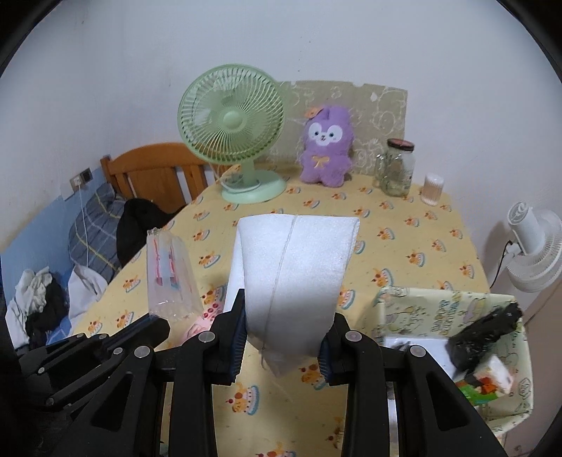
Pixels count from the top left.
* **point <140, 354> distance from lens:** 6.0 cm
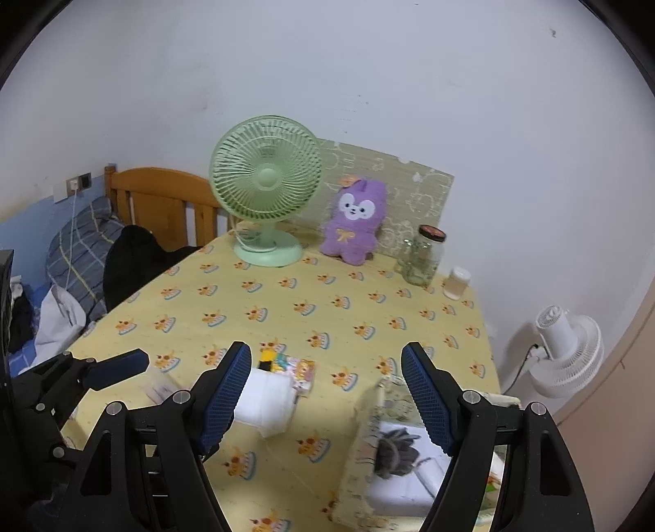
* **point <475, 396> distance from lens:** 7.0 cm
